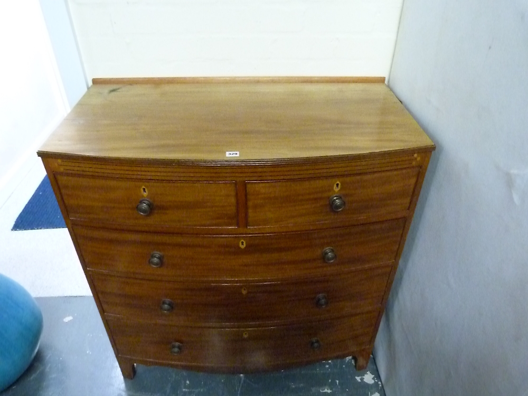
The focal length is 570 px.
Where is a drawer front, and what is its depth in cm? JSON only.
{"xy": [234, 255], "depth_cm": 165.1}
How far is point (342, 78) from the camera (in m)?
1.868
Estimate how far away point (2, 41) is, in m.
2.834
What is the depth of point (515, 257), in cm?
134.3
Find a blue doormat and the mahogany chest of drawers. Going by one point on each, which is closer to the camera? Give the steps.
Blue doormat: at (40, 210), depth: about 292.3 cm
Mahogany chest of drawers: at (238, 214), depth: about 155.3 cm
Depths: 155.3 < 292.3
Closer to the camera: mahogany chest of drawers
